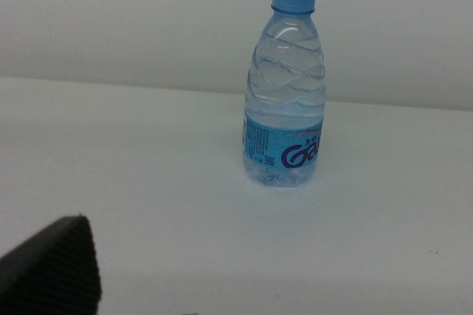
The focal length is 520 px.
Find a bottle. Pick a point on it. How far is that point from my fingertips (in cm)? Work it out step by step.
Where the fingertips would meet: at (305, 261), depth ≈ 11.9 cm
Bottle: at (285, 84), depth ≈ 38.5 cm
Ahead = object depth - fingertip depth = 38.5 - 11.9 = 26.6 cm
Right of the fingertips ≈ 0.2 cm
Down from the fingertips ≈ -5.9 cm
Total distance = √(ahead² + right² + down²) = √(26.6² + 0.2² + (-5.9)²) = 27.2 cm
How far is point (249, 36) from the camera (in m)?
0.619
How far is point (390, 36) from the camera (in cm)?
62.1
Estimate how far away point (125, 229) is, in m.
0.385
